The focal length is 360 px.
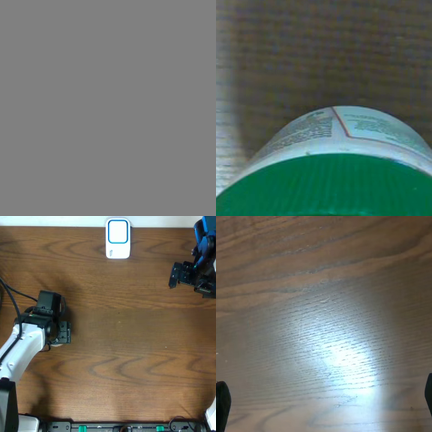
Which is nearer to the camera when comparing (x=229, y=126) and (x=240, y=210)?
(x=240, y=210)

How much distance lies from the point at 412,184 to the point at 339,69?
6.4cm

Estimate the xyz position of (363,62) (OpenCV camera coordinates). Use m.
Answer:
(0.013, -0.015, 0.121)

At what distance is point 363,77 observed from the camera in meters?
0.121

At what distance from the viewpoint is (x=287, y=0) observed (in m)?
0.120

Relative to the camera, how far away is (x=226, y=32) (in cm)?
12.3

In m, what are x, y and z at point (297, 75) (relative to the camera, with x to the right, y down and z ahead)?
(-0.009, -0.011, 0.123)

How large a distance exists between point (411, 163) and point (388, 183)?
0.013 metres

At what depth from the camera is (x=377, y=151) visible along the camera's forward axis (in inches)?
2.93

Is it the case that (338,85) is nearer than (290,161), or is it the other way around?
(290,161)

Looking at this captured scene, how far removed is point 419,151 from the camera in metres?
0.088

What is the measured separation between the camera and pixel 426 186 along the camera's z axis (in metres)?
0.066

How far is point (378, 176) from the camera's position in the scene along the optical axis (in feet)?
0.211

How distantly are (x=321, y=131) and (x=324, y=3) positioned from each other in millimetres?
49

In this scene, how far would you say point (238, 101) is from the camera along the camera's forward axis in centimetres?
12.6

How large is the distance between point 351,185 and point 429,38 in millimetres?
74

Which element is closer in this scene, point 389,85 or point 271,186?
point 271,186

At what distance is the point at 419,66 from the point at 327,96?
3.2 centimetres

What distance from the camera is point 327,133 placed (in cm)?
8.6

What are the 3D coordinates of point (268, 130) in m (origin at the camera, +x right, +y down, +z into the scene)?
(-0.019, 0.008, 0.127)

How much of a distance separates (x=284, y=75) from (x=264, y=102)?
1.2 cm
